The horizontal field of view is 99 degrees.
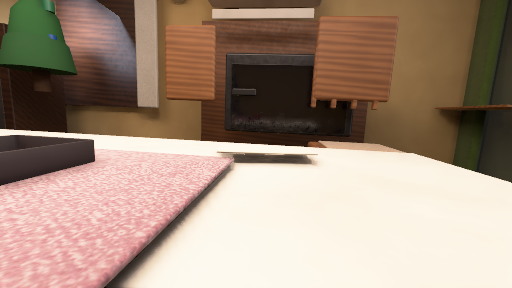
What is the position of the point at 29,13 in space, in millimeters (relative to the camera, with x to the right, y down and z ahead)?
(-1577, -908, 1526)

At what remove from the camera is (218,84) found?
216.9 cm

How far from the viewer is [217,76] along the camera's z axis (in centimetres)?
215.9

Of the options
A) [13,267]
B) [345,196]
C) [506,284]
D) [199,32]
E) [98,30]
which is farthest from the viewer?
[98,30]

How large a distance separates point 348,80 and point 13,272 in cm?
155.0

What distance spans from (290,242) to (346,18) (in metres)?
1.549

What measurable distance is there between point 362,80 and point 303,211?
139.4 centimetres

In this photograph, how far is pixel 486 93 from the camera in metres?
1.797

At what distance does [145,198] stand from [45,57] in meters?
2.038

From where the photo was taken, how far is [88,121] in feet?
8.048

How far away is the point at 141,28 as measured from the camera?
81.99 inches

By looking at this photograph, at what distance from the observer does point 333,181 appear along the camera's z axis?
36.1cm

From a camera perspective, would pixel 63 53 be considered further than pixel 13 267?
Yes

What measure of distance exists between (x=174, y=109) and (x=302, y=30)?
1487mm

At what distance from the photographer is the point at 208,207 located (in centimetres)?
24.4

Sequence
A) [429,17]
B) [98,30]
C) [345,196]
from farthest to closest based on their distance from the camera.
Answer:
1. [98,30]
2. [429,17]
3. [345,196]

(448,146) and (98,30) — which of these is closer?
(448,146)

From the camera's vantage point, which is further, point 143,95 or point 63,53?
point 143,95

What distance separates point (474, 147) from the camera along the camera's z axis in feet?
6.122

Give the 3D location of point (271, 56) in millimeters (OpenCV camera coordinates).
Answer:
(112, -630, 1578)

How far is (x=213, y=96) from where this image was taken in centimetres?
166.7

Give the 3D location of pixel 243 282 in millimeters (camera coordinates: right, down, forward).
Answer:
(-8, 87, 138)

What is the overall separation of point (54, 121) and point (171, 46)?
1.474 m
